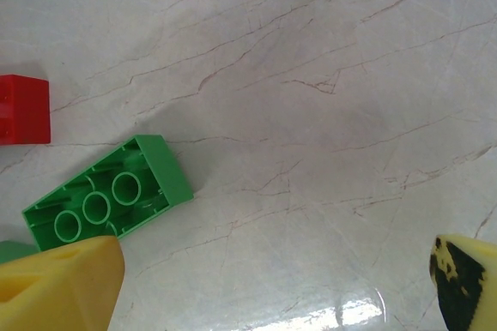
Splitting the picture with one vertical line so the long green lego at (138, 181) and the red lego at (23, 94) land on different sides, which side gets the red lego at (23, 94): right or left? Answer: left
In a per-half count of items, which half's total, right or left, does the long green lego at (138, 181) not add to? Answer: right
